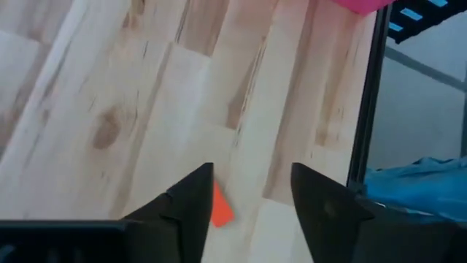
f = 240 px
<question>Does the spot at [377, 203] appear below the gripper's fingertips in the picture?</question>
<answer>yes</answer>
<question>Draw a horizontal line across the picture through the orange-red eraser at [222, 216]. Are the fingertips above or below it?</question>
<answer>above</answer>
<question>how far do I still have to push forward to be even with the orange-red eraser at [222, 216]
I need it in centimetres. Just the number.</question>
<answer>8.3</answer>
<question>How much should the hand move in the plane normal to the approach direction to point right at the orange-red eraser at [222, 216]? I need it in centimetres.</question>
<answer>left: 2.2 and down: 9.2</answer>
